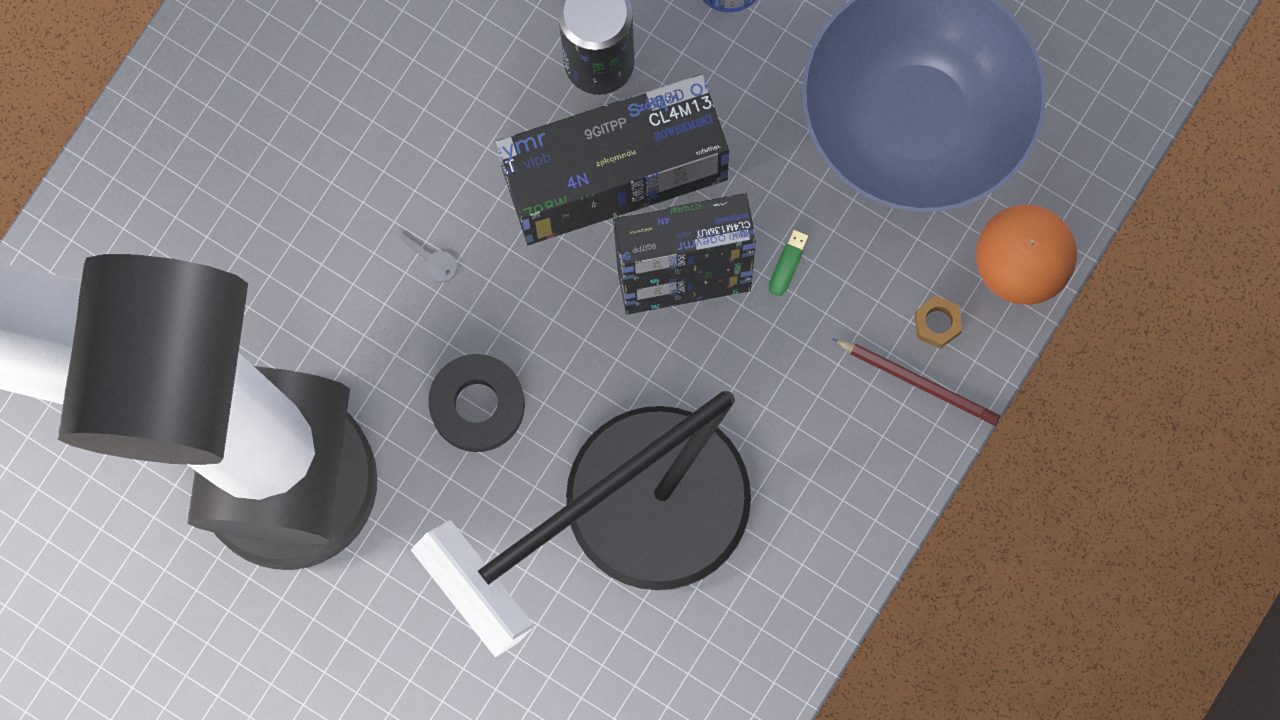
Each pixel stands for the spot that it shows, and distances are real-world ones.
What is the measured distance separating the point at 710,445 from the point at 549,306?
161 millimetres

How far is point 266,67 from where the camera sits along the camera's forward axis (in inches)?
101.65

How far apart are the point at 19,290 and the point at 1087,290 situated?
1613 millimetres

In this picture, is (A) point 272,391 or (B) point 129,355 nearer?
(B) point 129,355

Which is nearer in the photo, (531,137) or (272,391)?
(272,391)

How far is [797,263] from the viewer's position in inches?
100.08

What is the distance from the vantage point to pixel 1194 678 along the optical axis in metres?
3.403

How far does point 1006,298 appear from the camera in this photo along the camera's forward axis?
2.506 m

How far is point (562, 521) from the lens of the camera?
2256mm

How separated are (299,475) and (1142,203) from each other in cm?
138.3

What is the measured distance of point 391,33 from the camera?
101.80 inches

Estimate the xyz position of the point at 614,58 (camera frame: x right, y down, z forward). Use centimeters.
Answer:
(-1.8, -21.8, 248.3)

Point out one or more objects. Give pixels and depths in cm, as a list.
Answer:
- plug (787,263): 254.0 cm

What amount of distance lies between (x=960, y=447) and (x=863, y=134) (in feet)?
0.805

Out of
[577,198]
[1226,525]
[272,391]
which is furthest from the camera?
[1226,525]

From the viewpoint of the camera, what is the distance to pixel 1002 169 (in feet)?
8.272

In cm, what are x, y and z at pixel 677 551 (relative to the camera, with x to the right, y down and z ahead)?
(2.7, 13.9, 249.4)

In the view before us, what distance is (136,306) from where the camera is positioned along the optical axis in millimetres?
2018
